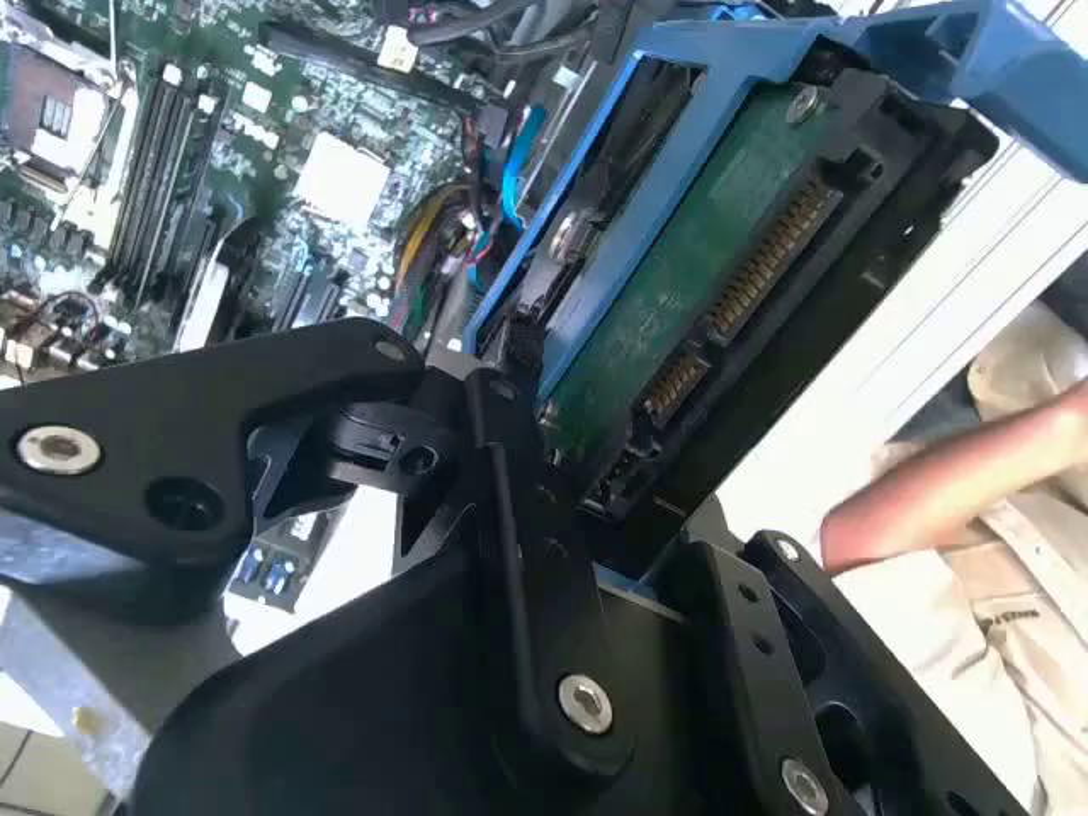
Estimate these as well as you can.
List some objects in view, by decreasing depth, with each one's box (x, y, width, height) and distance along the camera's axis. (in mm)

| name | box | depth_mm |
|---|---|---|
| green computer motherboard | [0, 0, 462, 359] | 383 |
| blue cable | [502, 105, 45, 125] | 315 |

